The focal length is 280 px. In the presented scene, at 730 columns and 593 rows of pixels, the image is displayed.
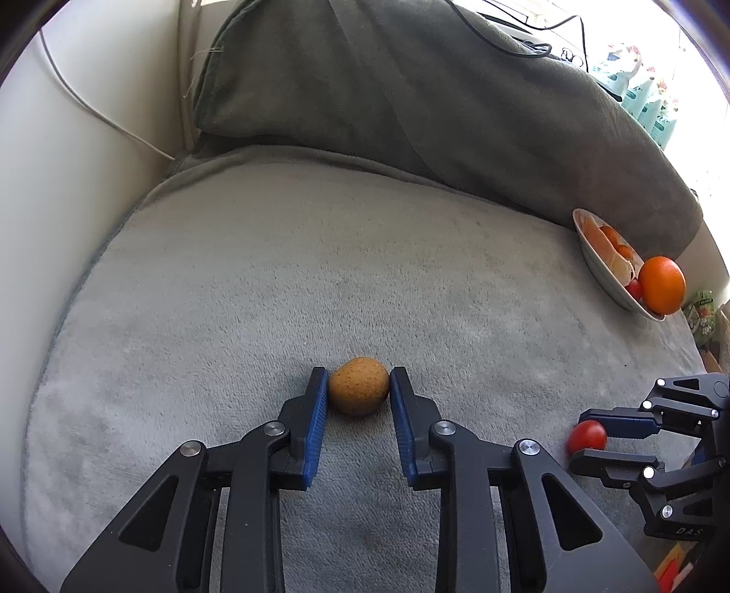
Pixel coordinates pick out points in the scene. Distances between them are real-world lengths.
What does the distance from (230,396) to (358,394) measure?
2.26 inches

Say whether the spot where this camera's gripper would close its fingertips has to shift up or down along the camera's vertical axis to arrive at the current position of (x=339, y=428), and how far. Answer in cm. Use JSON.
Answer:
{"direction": "down", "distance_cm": 1.8}

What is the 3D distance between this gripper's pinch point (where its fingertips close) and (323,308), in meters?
0.04

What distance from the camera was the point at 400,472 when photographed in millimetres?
101

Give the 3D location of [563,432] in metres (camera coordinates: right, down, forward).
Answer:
(0.119, 0.076, 0.119)

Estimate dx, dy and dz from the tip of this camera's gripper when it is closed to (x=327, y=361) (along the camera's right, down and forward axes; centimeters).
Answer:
(-1.5, -0.7, 0.0)

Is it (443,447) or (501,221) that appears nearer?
(443,447)

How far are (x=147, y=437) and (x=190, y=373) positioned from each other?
0.04 m

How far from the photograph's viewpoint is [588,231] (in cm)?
24.2

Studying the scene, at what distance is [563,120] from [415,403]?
0.938 ft

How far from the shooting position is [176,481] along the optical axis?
5.2 centimetres

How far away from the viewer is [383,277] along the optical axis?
17.0cm

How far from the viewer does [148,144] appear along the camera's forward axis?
174 mm

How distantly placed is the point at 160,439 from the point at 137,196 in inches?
8.47

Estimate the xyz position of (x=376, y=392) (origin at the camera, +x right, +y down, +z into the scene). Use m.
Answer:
(0.007, 0.036, 0.109)

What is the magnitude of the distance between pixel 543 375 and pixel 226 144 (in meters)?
0.33

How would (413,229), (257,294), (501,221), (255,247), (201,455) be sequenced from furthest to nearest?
(501,221)
(413,229)
(255,247)
(257,294)
(201,455)

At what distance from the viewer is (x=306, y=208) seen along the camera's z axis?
0.20 m

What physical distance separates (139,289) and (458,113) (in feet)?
0.93

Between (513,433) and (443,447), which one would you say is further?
(513,433)

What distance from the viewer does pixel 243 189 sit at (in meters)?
0.21

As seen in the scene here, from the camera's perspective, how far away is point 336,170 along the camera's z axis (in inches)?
9.77

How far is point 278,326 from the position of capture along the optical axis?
13.7 centimetres

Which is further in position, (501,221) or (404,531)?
(501,221)

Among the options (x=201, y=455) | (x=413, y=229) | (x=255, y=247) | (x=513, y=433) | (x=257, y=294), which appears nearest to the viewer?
(x=201, y=455)

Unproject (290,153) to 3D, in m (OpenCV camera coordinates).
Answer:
(-0.069, -0.149, 0.246)

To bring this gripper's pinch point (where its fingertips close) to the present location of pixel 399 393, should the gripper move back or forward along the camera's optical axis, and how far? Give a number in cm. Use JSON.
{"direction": "back", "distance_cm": 3.1}
